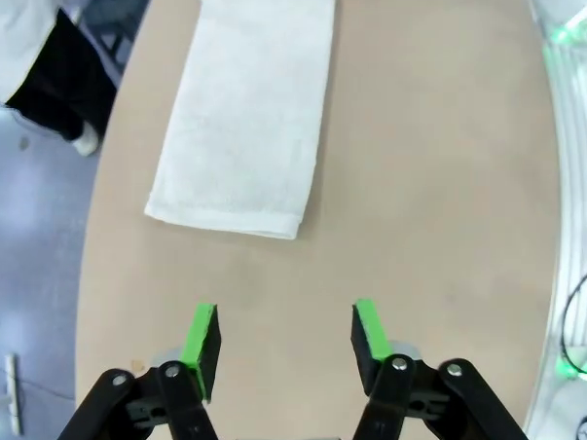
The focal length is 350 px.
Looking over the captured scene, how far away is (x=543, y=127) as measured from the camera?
372 mm

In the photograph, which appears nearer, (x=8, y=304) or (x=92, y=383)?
(x=92, y=383)

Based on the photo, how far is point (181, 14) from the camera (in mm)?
440

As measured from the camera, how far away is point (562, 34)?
508mm

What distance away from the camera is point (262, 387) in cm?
36.6

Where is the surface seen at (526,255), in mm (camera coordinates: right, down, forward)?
(277, 41, 356)

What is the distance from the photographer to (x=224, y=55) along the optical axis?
420 millimetres

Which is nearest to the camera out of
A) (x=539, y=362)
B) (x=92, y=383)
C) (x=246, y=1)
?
(x=539, y=362)

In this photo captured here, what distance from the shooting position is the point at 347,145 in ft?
1.285

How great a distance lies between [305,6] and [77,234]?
4.656 ft

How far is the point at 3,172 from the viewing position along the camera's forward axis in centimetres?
148.2

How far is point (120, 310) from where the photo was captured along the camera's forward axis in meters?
0.394

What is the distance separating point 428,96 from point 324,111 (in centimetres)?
13.0

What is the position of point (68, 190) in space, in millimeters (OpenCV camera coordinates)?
(-1045, -141, 1413)

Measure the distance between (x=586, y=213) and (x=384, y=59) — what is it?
1.517 ft

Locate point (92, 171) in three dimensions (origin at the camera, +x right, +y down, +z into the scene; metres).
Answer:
(-0.902, -0.219, 1.409)

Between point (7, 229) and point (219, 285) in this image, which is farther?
point (7, 229)

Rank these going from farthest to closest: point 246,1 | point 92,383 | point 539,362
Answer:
point 246,1, point 92,383, point 539,362

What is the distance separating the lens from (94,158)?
1.416 metres

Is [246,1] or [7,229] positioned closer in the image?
[246,1]

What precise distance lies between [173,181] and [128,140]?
0.311ft

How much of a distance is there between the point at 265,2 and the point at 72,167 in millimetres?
1412

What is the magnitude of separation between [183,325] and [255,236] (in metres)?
0.135
